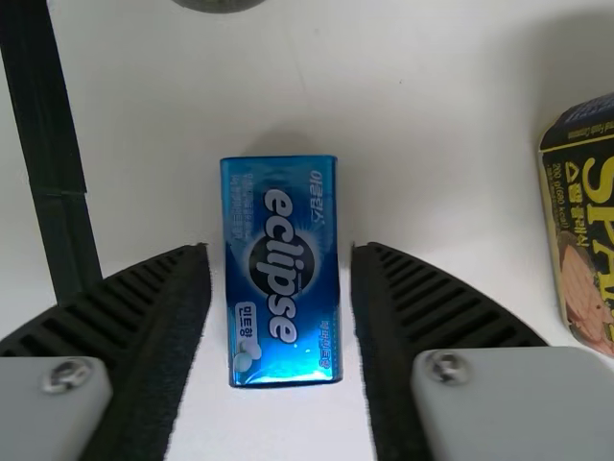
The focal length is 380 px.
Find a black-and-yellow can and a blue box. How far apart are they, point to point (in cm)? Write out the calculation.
Black-and-yellow can: at (585, 226), depth: about 12.7 cm
Blue box: at (285, 274), depth: about 10.7 cm
Offset across the image: about 10.2 cm
Depth offset = 12.7 - 10.7 = 2.0 cm
Distance = sqrt(offset across the image^2 + depth offset^2) = sqrt(10.2^2 + 2.0^2) = 10.4 cm
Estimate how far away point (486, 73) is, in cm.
14.6
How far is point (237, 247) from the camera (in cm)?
10.7
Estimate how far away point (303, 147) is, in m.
0.144
